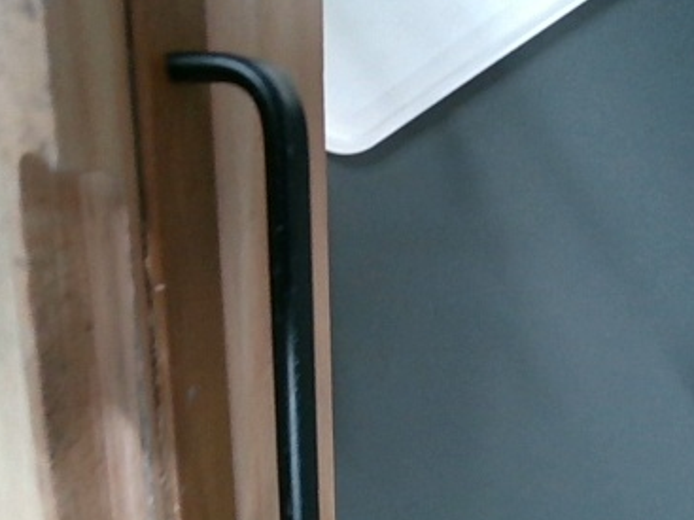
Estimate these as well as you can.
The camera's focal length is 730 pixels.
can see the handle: YES
